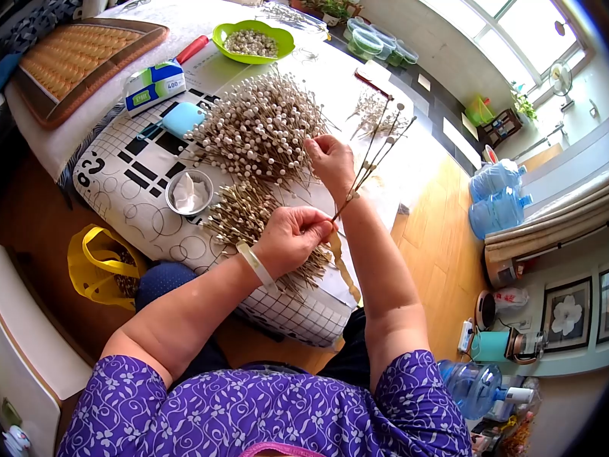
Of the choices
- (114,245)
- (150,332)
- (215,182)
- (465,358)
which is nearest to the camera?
(150,332)

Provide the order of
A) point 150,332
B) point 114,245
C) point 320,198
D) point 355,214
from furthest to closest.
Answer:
point 114,245, point 320,198, point 355,214, point 150,332

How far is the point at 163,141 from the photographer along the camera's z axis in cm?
39.5

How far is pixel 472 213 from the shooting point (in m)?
1.289

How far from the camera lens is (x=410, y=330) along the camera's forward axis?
257 mm

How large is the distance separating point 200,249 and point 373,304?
11.34 inches

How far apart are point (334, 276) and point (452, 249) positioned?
1074mm

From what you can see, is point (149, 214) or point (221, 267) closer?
point (221, 267)

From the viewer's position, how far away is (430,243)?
109.6cm

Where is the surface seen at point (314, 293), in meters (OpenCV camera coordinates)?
(0.019, 0.117, 0.410)

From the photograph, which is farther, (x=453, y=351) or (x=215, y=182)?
(x=453, y=351)

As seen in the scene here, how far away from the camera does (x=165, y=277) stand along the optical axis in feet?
0.936

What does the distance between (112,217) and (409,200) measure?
1.188 metres

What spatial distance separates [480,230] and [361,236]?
5.003ft

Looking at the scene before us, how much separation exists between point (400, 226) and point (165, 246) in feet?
3.220

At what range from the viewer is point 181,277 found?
0.990 feet

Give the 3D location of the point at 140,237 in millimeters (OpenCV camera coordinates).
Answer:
(-300, 18, 352)

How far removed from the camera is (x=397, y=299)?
29.3cm

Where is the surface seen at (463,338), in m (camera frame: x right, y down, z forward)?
(0.905, 0.615, 0.978)

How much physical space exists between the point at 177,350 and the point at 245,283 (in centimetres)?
12.5

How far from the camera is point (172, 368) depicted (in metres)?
0.226

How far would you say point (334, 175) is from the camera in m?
0.348

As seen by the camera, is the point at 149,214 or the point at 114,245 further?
the point at 114,245
